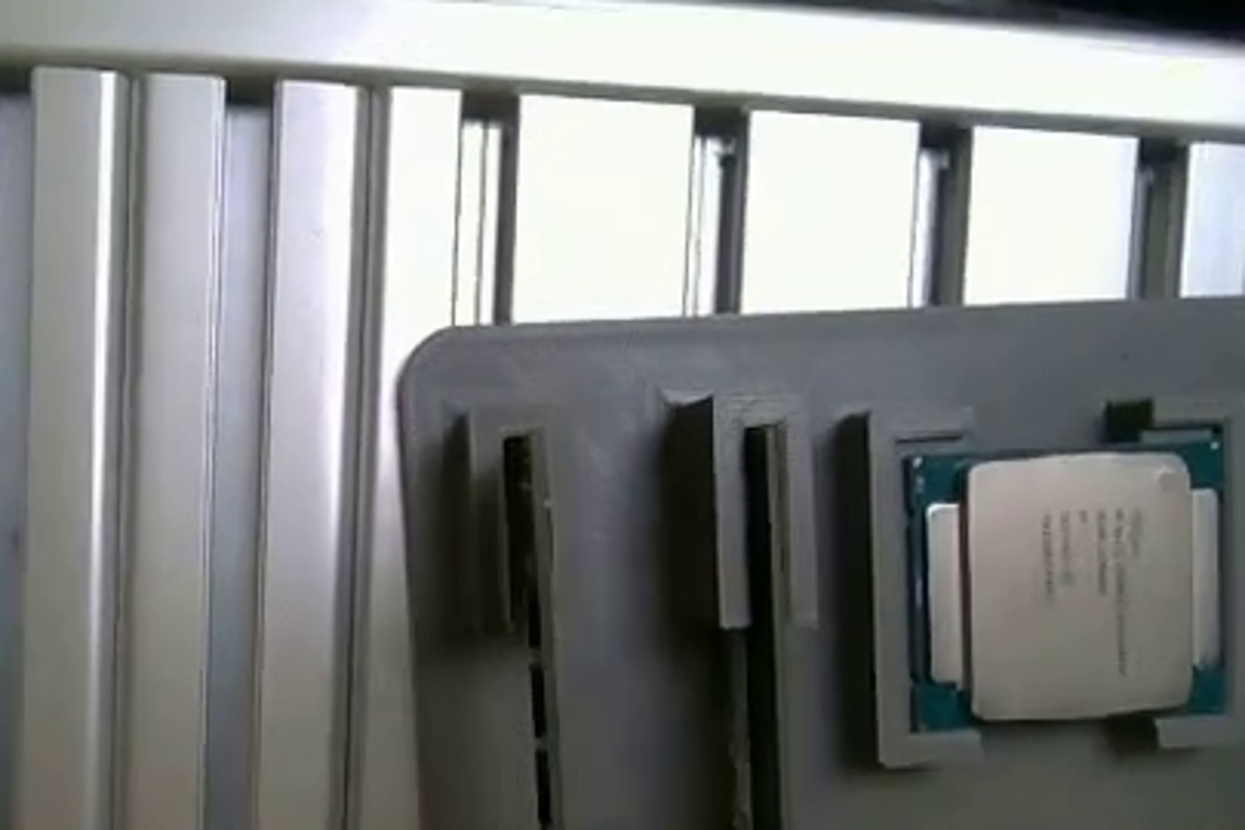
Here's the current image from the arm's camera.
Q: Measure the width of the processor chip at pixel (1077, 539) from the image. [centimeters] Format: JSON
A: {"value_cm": 3.9}
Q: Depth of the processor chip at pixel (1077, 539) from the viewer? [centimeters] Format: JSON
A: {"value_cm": 19.5}
